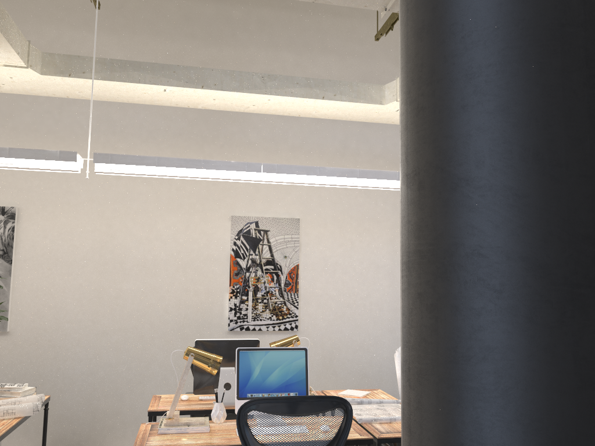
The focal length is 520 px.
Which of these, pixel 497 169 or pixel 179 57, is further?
pixel 179 57

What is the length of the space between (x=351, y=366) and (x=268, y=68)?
335 cm

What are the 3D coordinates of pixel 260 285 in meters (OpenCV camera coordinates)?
(-0.39, 0.57, 5.34)

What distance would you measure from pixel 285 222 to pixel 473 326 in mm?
4462

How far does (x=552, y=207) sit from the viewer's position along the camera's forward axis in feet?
3.29

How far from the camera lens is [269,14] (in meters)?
5.71

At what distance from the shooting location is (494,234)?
1030mm

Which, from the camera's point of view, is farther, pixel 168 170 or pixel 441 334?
pixel 168 170

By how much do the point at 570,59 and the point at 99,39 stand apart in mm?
5263

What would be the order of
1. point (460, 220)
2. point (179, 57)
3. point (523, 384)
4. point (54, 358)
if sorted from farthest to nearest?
point (179, 57)
point (54, 358)
point (460, 220)
point (523, 384)

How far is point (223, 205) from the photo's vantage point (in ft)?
17.7

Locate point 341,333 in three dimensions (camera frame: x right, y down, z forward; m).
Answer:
(0.47, 1.10, 5.52)

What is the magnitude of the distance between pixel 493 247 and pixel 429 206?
0.17 metres

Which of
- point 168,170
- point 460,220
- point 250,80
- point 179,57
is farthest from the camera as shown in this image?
point 179,57

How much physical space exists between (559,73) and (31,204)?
5.07 m

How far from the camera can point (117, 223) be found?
5.17 meters

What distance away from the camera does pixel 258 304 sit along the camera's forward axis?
17.5ft

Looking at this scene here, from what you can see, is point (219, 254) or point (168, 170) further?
point (219, 254)

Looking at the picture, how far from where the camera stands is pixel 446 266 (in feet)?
3.57

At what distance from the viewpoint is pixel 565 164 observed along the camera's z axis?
3.31ft

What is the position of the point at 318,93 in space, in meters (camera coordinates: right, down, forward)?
(0.17, -1.10, 4.12)

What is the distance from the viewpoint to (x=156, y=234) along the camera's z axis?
206 inches

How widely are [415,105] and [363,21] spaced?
5.19 meters
